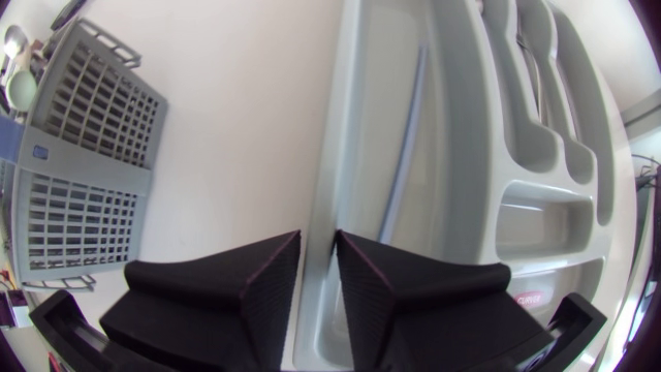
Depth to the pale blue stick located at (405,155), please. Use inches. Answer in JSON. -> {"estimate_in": 5.7}
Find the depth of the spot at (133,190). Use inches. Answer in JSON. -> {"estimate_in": 5.0}
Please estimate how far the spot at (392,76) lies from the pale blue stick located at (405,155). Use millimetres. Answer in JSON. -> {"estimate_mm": 60}
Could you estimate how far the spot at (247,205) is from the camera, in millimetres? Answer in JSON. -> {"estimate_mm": 144}
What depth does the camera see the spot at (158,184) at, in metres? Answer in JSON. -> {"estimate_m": 0.150}
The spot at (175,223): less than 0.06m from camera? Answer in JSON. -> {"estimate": false}
